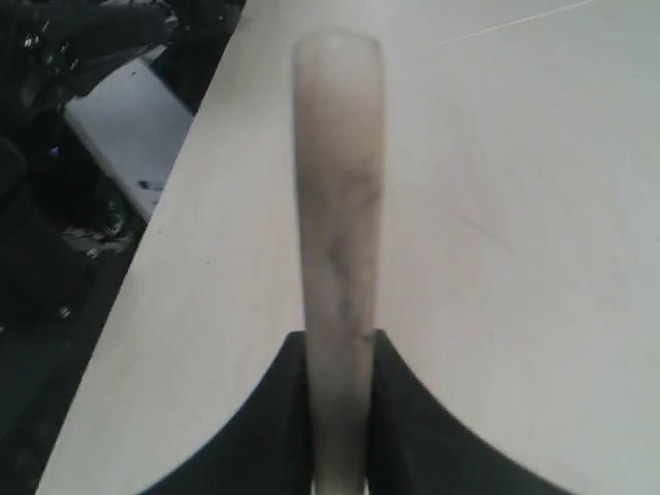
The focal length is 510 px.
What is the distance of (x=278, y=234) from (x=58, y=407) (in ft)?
0.792

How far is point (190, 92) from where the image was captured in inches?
49.84

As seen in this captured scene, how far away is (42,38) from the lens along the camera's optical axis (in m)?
0.339

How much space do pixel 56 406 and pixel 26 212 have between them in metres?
0.167

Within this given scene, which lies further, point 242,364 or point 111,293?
point 111,293

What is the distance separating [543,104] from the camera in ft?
1.746

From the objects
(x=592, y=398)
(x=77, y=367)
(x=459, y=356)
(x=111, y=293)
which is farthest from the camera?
(x=111, y=293)

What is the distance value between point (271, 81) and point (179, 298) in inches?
16.79

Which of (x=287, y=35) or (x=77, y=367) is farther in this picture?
(x=287, y=35)

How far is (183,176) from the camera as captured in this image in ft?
2.147

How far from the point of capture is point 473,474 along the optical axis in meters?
0.064

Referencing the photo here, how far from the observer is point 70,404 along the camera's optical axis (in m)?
0.430

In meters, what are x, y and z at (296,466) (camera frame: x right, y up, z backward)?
(-0.005, -0.036, -0.077)

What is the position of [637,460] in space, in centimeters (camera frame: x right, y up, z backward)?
(16.9, -12.7, -27.9)

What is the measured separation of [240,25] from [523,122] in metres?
0.706

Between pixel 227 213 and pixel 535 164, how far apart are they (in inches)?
12.58

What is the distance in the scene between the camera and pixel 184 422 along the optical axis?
15.06 inches

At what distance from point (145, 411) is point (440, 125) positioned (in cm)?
40.4

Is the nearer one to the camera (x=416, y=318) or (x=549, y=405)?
(x=549, y=405)

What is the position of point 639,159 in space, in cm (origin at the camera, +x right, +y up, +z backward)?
(26.4, 5.8, -43.5)

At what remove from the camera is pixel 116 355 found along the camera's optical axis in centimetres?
45.4

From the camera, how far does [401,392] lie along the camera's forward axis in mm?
88

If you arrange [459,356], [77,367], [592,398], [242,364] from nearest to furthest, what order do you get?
1. [592,398]
2. [459,356]
3. [242,364]
4. [77,367]
